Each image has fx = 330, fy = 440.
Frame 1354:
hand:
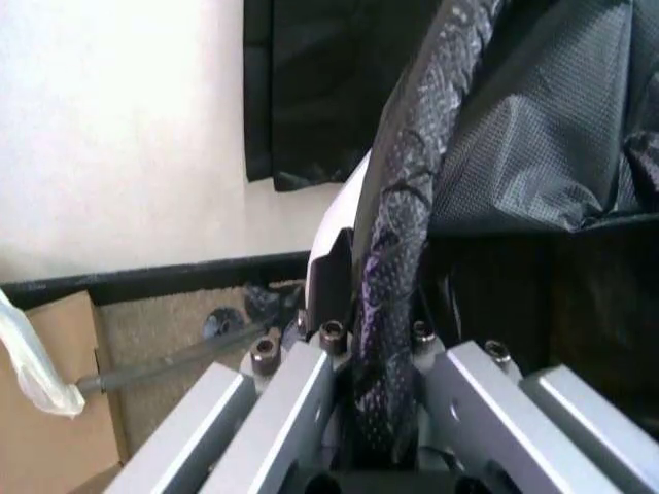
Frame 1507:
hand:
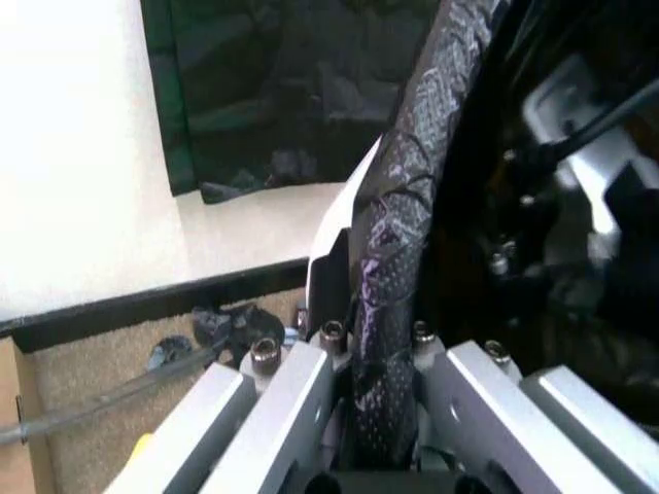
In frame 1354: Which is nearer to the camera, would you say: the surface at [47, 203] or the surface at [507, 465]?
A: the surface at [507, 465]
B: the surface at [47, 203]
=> A
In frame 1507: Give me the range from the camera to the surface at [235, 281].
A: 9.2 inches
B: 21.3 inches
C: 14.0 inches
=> B
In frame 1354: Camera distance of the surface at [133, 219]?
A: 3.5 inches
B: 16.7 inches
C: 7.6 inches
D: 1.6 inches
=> B
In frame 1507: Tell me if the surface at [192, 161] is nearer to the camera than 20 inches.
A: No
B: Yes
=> B
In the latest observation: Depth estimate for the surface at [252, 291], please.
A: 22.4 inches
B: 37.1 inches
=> A
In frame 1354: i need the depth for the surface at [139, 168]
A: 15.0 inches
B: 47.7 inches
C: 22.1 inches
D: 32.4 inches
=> A
